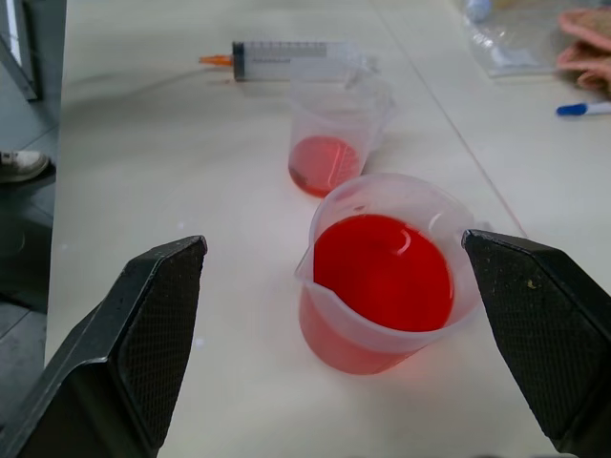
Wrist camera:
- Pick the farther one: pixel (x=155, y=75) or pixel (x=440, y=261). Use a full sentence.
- As for pixel (x=155, y=75) and pixel (x=440, y=261), the farther away is pixel (x=155, y=75).
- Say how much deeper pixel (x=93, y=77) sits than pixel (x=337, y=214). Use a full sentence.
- The distance from the camera to pixel (x=93, y=77) exceeds that to pixel (x=337, y=214) by 164 mm.
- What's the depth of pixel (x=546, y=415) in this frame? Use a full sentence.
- The distance between the lens and pixel (x=546, y=415) is 71 mm.
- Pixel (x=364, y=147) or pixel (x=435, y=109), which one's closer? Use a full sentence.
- For pixel (x=435, y=109) versus pixel (x=364, y=147), closer to the camera is pixel (x=364, y=147).
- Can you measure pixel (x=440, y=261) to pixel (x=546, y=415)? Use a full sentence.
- From pixel (x=440, y=261) to pixel (x=546, y=415) it is 162 mm.
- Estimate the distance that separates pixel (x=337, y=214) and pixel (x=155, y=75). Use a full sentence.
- The direct distance between pixel (x=337, y=214) and pixel (x=155, y=75) works out to 288 mm.
